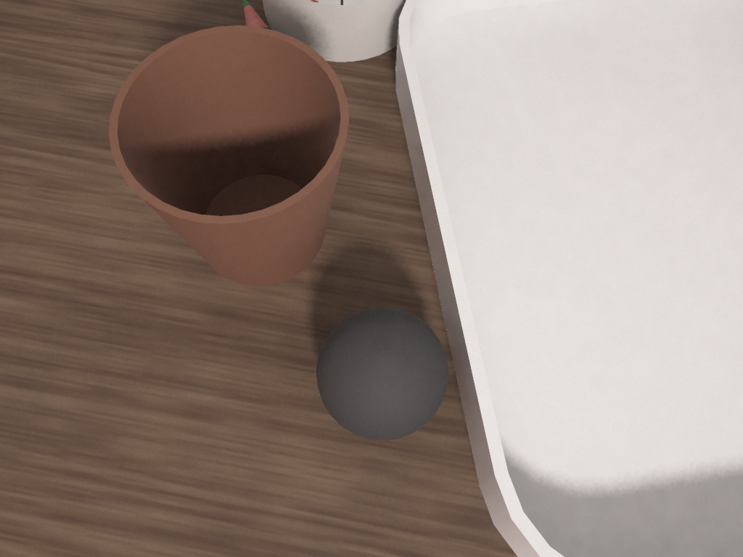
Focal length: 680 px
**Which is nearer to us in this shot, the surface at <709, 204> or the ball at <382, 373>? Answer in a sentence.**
The ball at <382, 373> is closer to the camera.

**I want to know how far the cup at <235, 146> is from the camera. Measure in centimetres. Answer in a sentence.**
The camera is 31.2 cm from the cup at <235, 146>.

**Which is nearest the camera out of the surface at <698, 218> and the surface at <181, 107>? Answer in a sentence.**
Pretty sure it's the surface at <181, 107>.

